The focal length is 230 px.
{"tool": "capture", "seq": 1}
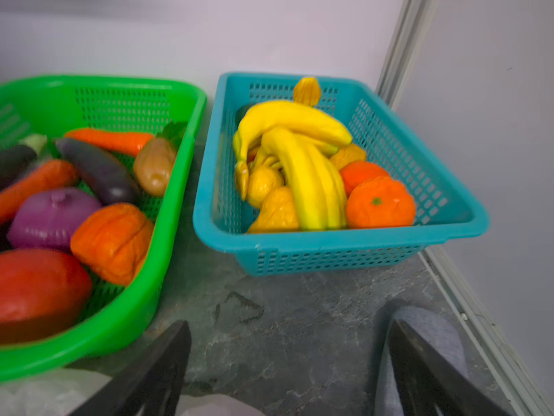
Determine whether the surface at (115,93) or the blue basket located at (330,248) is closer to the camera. blue basket located at (330,248)
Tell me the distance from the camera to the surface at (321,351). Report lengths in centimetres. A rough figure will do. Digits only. 22
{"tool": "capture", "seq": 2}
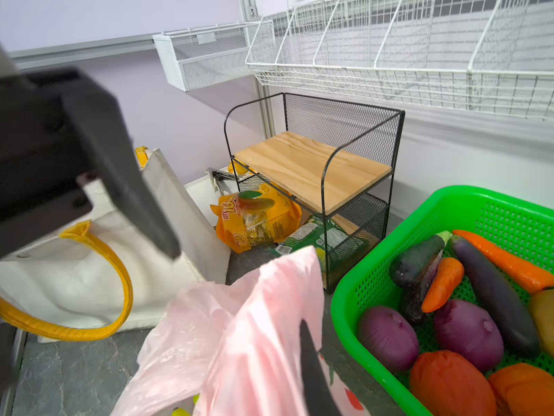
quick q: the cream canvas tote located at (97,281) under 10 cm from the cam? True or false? false
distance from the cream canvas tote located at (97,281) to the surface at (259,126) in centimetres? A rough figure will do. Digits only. 66
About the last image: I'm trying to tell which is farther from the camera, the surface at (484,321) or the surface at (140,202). surface at (484,321)
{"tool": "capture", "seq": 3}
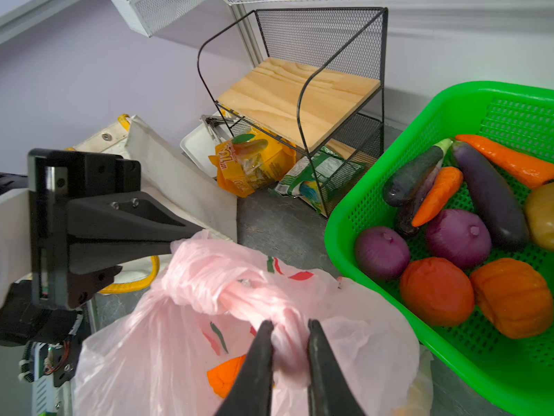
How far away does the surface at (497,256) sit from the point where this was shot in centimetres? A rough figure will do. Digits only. 30
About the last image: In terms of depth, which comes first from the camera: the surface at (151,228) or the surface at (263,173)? surface at (151,228)
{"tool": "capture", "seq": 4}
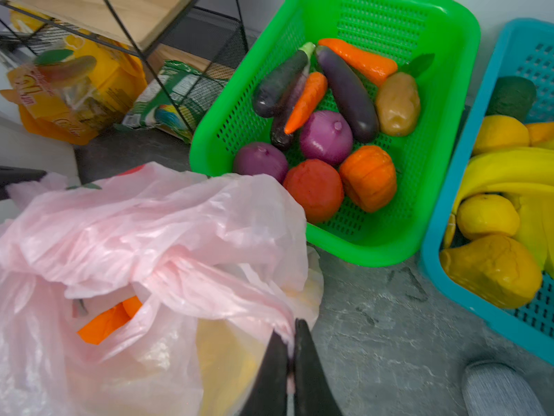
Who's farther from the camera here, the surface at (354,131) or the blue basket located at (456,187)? surface at (354,131)
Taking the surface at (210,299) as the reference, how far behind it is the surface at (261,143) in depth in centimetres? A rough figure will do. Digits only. 21
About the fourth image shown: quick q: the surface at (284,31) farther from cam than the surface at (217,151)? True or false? true
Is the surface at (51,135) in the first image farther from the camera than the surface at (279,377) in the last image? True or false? true
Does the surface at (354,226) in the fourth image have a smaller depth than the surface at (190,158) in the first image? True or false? false
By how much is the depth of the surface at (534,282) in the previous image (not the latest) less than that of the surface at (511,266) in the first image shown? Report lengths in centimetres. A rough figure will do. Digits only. 4
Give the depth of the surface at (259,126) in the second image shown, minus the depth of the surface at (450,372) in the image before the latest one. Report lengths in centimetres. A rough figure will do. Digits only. 59
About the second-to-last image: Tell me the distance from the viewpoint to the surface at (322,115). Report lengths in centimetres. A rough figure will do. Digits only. 33
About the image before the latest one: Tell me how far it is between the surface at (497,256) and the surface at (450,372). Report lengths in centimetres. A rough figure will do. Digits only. 15
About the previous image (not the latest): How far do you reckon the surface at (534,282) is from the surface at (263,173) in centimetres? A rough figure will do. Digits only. 41
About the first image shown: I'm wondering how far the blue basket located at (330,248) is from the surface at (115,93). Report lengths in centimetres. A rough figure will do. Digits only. 42
